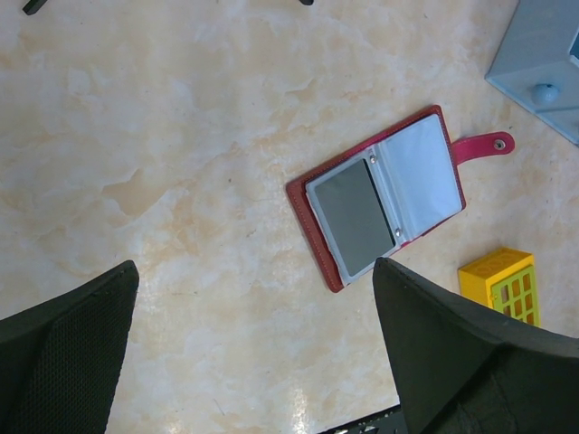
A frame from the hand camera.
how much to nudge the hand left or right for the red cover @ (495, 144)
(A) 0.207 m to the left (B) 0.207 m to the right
B
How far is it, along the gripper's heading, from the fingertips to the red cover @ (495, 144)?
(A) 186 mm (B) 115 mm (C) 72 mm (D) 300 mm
A
